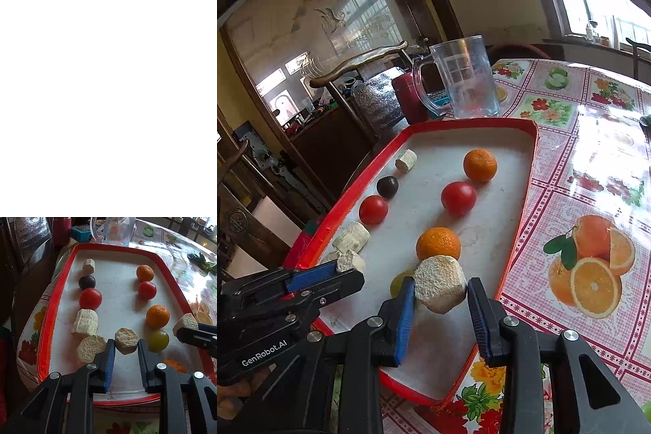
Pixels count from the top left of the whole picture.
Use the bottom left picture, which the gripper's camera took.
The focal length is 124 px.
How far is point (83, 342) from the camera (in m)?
0.12
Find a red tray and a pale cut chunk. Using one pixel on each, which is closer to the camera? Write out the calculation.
Red tray: pixel (162, 264), depth ≈ 27.0 cm
Pale cut chunk: pixel (126, 343), depth ≈ 11.2 cm
Compare the depths: 11.2 < 27.0
Closer: pale cut chunk
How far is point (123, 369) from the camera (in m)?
0.13
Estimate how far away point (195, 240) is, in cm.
120.3
